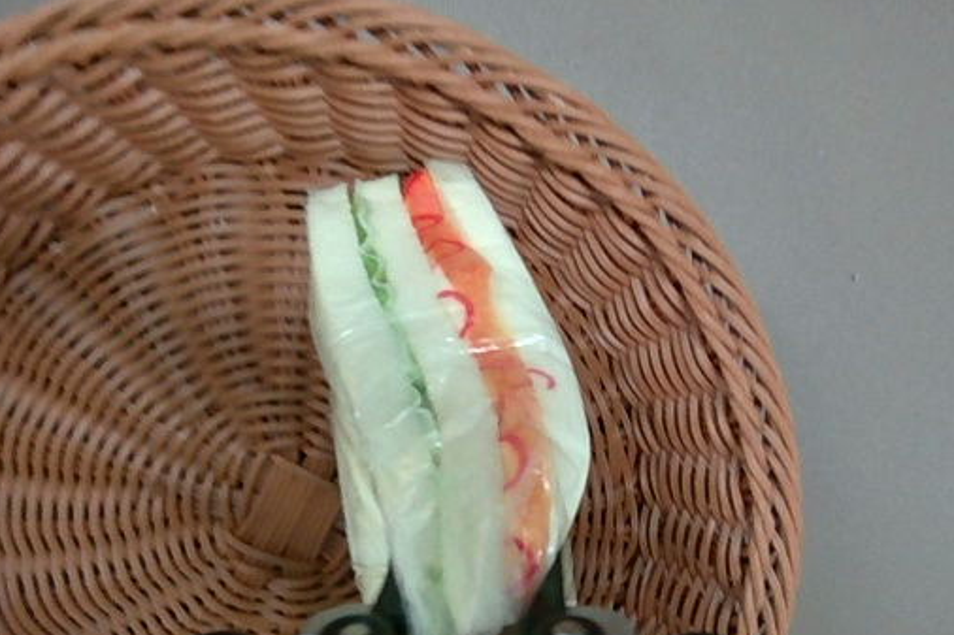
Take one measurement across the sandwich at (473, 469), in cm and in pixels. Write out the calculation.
True size ≈ 5.1 cm
Opposite edges: (341, 493), (588, 450)
Size in pixels = √((588 − 341)² + (493 − 450)²) = 251 px
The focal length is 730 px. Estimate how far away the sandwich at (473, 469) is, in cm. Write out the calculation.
Depth = focal length × true size / size in pixels = 730 × 5.1 / 251 = 14.8 cm
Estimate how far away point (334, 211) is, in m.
0.174
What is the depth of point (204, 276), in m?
0.221
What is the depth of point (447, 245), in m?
0.167
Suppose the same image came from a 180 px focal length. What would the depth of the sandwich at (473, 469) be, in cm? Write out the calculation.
Depth = focal length × true size / size in pixels = 180 × 5.1 / 251 = 3.7 cm
